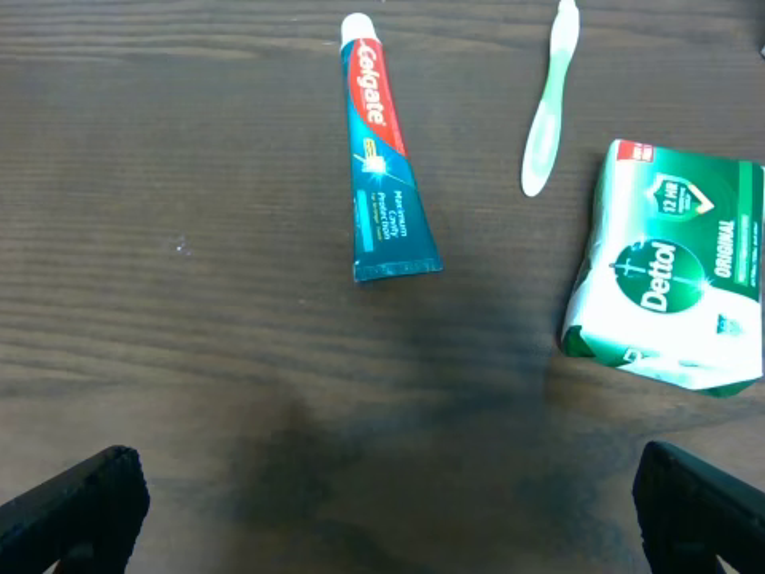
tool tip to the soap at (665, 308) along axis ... 7 centimetres
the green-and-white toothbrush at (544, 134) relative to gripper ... 7 centimetres right; 3 centimetres up; 16 centimetres forward
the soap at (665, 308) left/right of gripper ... Right
